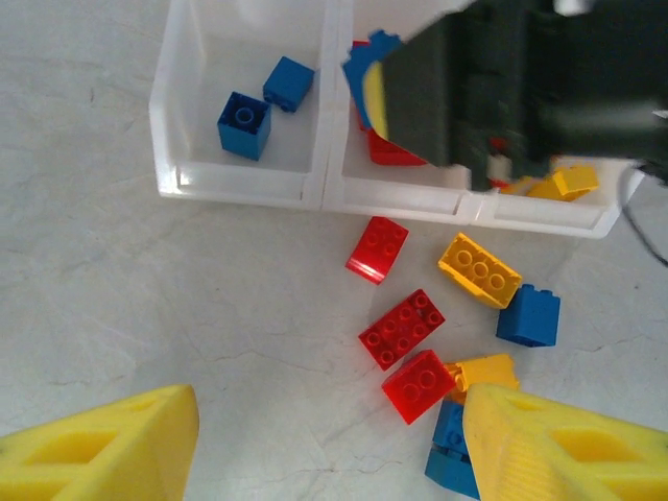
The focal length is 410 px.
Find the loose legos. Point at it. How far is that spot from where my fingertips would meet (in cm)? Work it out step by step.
Where the fingertips would meet: pixel (331, 406), depth ≈ 9.3 cm
Loose legos: pixel (402, 329), depth ≈ 30.7 cm
Forward = object depth − fingertip depth = 30.7 − 9.3 = 21.4 cm
Right of the fingertips ≈ 5.5 cm
Down from the fingertips ≈ 2.3 cm
Total distance = √(forward² + right² + down²) = √(21.4² + 5.5² + 2.3²) = 22.2 cm
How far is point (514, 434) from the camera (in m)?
0.070
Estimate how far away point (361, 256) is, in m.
0.320
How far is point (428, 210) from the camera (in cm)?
31.9
